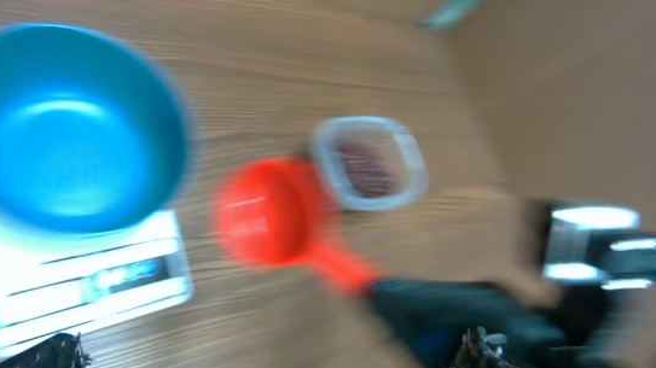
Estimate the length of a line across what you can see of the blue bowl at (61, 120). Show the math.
Actual size ≈ 15.5 cm
Opposite edges: (62, 25), (62, 231)
Apparent size = 231 - 25 = 206 px
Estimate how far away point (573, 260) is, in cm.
19.0
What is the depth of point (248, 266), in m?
0.428
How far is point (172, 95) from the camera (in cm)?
32.7
